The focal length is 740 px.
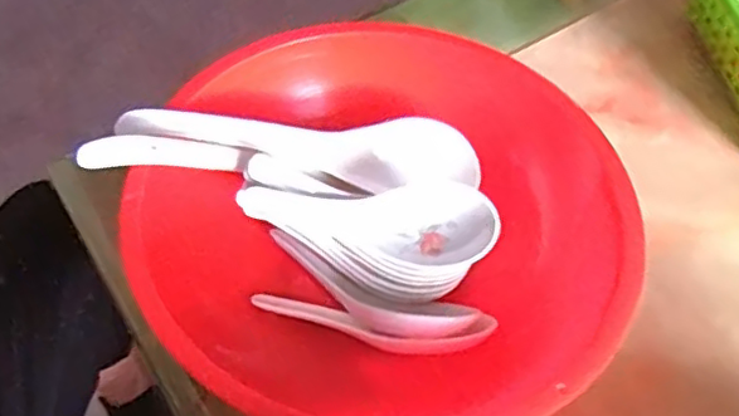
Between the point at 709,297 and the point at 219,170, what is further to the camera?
the point at 709,297

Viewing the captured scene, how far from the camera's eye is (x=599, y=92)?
54.2 cm

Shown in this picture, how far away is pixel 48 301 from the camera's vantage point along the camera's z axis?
1.626 feet

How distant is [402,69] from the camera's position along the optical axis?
1.498ft

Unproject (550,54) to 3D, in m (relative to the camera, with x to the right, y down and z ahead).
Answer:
(0.127, -0.112, 0.562)

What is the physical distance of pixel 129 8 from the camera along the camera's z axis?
1.441m

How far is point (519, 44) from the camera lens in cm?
56.6

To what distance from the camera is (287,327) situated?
0.410 meters

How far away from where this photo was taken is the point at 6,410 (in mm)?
468

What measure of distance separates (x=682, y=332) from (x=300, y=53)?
0.263 metres

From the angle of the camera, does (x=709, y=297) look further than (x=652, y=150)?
No

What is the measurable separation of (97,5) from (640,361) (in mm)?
1317

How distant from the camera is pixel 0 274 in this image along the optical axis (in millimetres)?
500

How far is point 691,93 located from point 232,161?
32.3cm

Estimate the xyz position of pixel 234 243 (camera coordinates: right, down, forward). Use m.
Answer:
(-0.076, 0.019, 0.409)

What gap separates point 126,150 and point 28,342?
19.5 centimetres

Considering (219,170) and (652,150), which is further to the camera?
(652,150)

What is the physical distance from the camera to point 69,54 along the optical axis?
145.3 cm

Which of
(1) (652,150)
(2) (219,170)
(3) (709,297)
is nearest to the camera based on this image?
(2) (219,170)

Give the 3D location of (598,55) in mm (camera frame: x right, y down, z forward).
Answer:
(159, -110, 562)

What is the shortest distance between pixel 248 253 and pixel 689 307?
24.4cm

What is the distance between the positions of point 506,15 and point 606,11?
71 millimetres

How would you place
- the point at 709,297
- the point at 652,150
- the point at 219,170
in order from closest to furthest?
the point at 219,170, the point at 709,297, the point at 652,150
